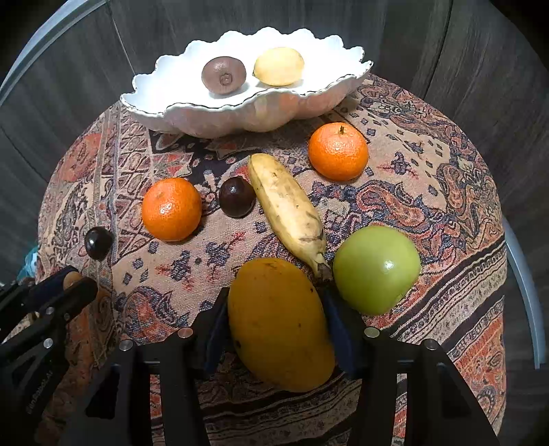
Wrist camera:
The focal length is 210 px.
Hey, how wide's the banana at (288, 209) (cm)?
2.9 cm

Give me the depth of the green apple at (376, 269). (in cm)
9.1 cm

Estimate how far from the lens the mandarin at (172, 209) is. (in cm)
12.2 cm

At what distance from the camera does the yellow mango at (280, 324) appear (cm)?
8.5 cm

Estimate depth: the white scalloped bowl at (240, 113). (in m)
0.127 m

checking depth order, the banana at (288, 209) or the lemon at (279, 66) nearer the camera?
The banana

